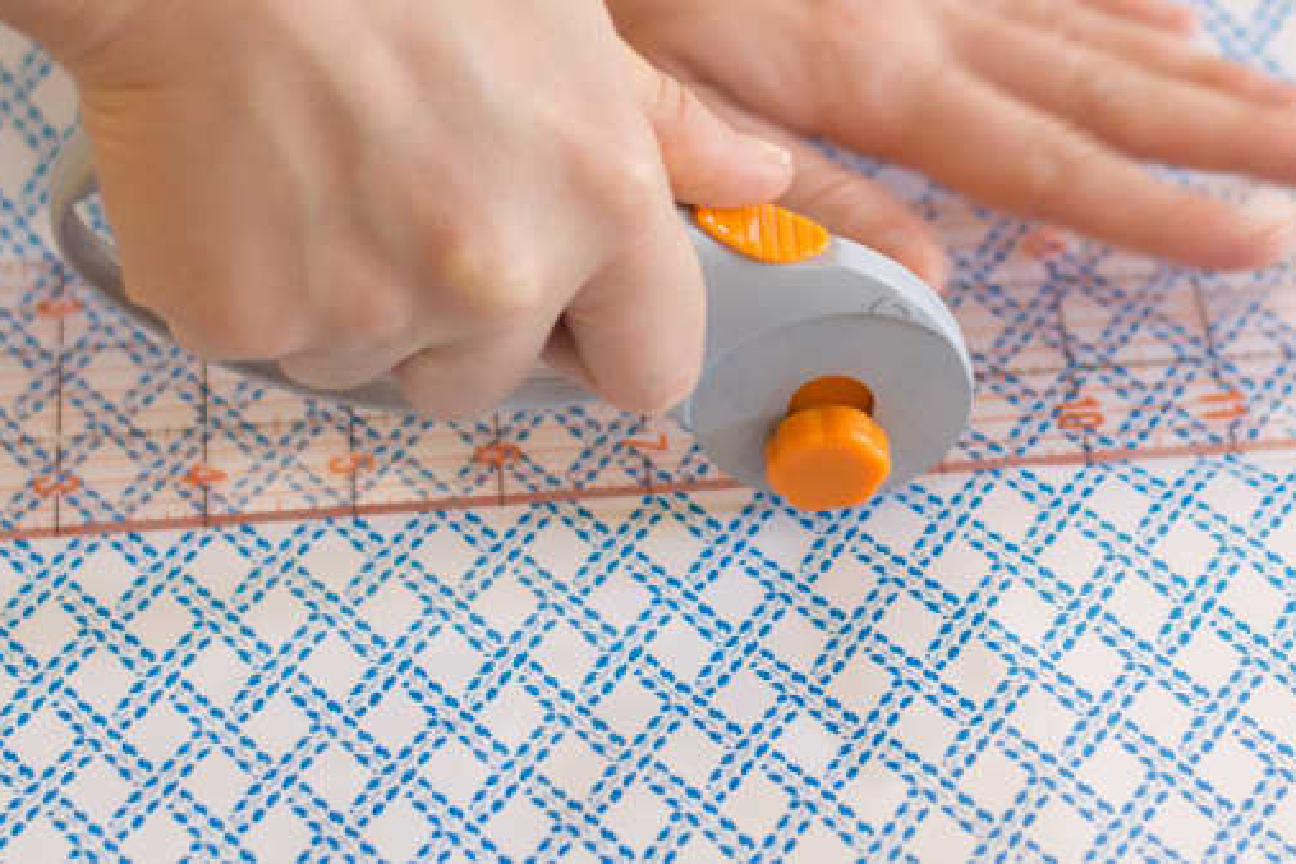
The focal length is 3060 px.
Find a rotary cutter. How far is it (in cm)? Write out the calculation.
Location: (765, 377)
Edge pixels: (60, 246), (972, 392)
Size in pixels = √((972 − 60)² + (392 − 246)²) = 924 px
Real size ≈ 15.6 cm
Distance = focal length × real size / size in pixels = 3060 × 15.6 / 924 = 51.7 cm
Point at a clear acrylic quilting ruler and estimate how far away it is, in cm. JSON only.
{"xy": [1033, 318], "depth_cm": 56.8}
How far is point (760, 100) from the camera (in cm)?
59.7
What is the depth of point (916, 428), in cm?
53.0
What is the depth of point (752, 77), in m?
0.60
